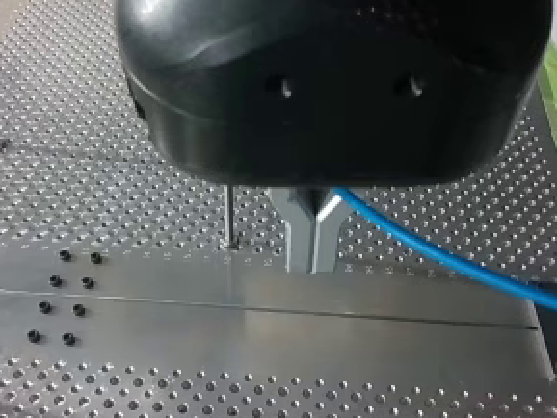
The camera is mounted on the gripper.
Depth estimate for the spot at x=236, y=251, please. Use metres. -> 0.585 metres.
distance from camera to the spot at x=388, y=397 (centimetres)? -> 48.3 centimetres.
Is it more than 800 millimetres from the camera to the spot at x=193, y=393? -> No.
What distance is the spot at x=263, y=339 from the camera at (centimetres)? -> 51.6 centimetres.
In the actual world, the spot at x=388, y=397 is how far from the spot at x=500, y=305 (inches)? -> 5.9 inches.
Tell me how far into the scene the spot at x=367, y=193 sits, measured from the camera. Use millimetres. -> 648 millimetres.
